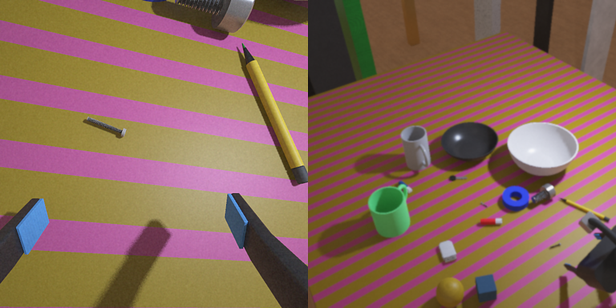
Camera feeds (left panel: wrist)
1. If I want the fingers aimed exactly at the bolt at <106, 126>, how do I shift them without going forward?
2.2 cm left; 2.9 cm up
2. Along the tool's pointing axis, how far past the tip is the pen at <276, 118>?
8.1 cm
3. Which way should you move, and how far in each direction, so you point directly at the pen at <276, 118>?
10.8 cm right; 2.6 cm up
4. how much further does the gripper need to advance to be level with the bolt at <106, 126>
5.0 cm
